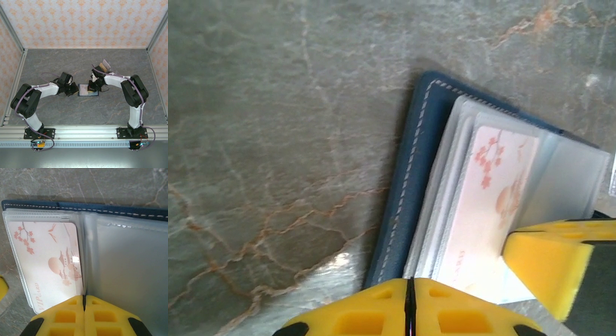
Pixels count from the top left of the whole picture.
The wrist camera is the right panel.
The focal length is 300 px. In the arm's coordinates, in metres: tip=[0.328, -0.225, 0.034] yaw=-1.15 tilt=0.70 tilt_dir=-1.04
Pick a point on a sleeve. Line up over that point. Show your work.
Sleeve: at (493, 189)
Where the gripper would land: (378, 265)
Gap right in the image: about 0.053 m
Gap up in the image: about 0.018 m
Image right, in the arm's axes = (cos(yaw), sin(yaw)) = (cos(-1.15), sin(-1.15)) = (0.408, -0.913)
Image up, in the arm's axes = (-sin(yaw), cos(yaw)) = (0.913, 0.408)
Move = gap right * image right + gap up * image up = 0.053 * (0.408, -0.913) + 0.018 * (0.913, 0.408) = (0.038, -0.041) m
Goal = tip + move = (0.328, -0.225) + (0.038, -0.041) = (0.366, -0.266) m
Distance to move = sqrt(0.038^2 + (-0.041)^2) = 0.056 m
Already lined up (within 0.02 m)? 0.056 >= 0.02, so no
